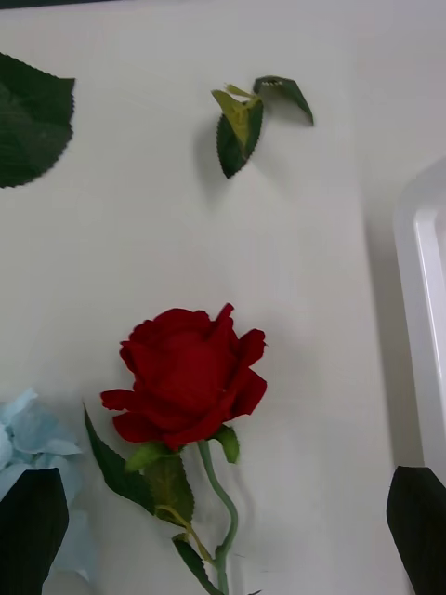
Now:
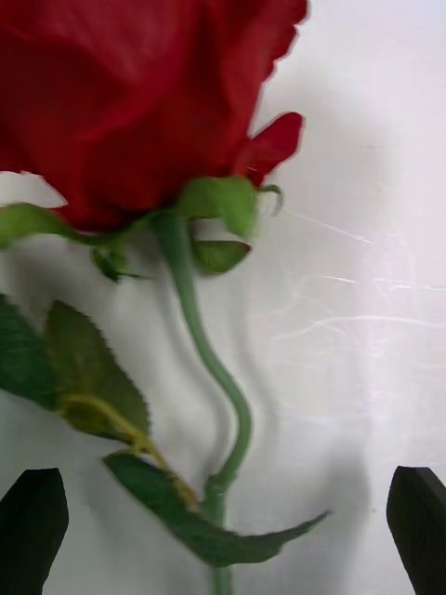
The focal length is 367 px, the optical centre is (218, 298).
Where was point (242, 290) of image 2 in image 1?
hidden
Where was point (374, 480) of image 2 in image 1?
[277, 487]
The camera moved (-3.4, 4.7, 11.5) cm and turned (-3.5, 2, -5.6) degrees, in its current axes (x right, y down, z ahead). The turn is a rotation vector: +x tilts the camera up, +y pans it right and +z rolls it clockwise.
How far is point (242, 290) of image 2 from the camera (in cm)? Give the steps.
Same point in image 1: hidden, so can't triangulate
Depth: about 12.3 cm
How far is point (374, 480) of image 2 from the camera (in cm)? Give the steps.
Same point in image 1: (277, 487)
Lens distortion: small
With the camera's turn undone = (277, 487) rotated by (3.5, -2, 5.6) degrees = (245, 463)
Shift in x = 245 - 374 = -129 px
Pixels from centre = 245 - 218 = 27 px
Depth = (focal length * move right - pixels from centre * move ahead) / shift = (367 * (-3.4) - 27 * 11.5) / (-129) = (-1247.8 - 310.5) / (-129) = -1558.3 / (-129) = 12.1 cm
